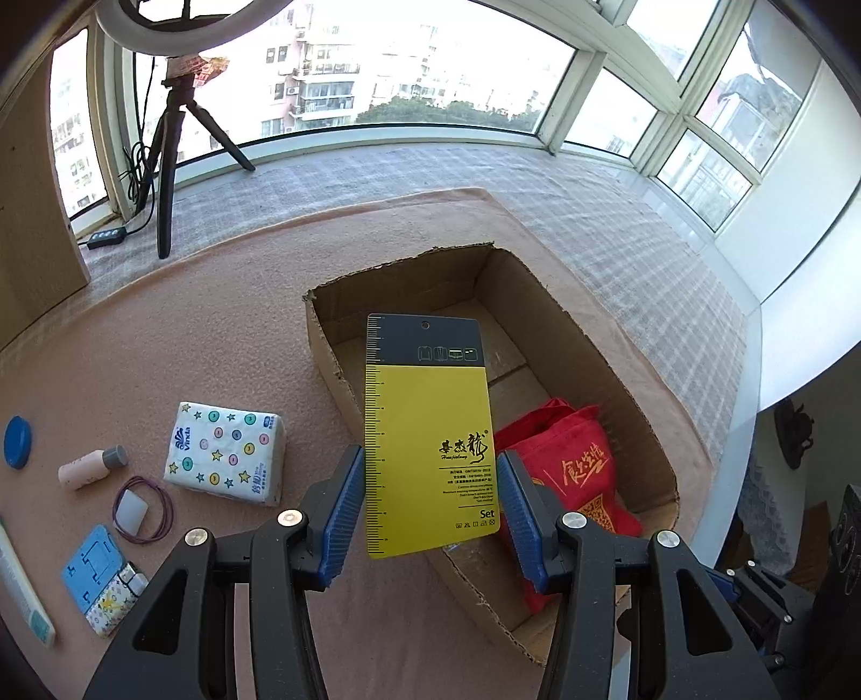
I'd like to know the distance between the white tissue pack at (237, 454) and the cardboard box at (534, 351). ~23.8cm.
